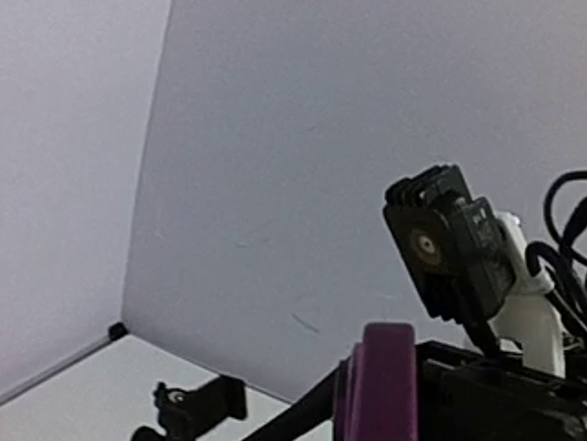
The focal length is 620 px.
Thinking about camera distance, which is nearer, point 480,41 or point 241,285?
point 480,41

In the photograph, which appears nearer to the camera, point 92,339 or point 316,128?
point 316,128

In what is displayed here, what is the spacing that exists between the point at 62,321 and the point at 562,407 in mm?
776

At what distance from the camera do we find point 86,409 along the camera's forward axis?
2.417ft

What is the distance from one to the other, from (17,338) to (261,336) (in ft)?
1.133

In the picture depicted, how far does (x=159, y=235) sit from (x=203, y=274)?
0.091 meters

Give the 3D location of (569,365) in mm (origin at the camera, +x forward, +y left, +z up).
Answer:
(217, -105, -56)

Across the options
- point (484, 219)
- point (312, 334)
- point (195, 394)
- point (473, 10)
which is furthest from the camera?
point (312, 334)

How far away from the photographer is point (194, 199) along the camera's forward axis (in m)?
0.895

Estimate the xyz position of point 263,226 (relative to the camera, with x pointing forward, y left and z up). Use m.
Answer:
(0.861, 0.042, -0.009)

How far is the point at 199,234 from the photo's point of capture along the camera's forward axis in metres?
0.902

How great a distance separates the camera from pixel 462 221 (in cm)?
19.6

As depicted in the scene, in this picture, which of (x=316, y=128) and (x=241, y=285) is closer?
(x=316, y=128)

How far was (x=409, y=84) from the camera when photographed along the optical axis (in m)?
0.753

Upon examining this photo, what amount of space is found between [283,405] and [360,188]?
1.050 ft

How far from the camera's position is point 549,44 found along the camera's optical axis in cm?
67.9

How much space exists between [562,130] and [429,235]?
573 millimetres

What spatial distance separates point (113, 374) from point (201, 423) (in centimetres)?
42.6

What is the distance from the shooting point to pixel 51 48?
2.182ft

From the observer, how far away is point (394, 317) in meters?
0.811

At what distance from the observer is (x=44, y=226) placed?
0.748 m

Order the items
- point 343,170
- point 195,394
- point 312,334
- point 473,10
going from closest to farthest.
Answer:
point 195,394, point 473,10, point 343,170, point 312,334

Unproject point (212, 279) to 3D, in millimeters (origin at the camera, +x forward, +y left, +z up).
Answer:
(906, 119, -86)
